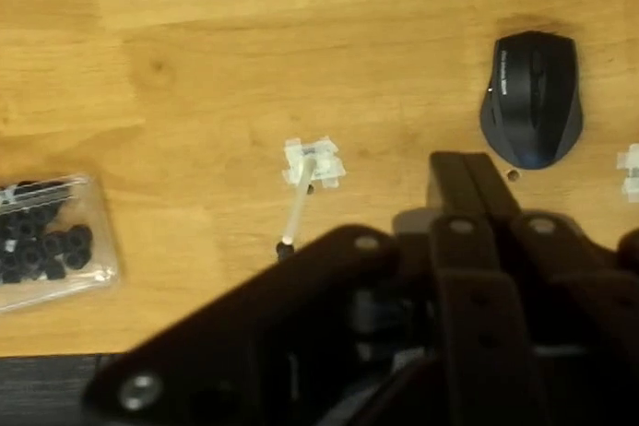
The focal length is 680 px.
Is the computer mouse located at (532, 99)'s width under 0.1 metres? Yep
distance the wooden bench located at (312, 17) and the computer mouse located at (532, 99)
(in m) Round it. 0.17
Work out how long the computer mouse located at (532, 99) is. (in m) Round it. 0.11
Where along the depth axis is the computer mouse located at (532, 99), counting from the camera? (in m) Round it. 0.48
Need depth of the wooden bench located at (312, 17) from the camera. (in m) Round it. 0.50
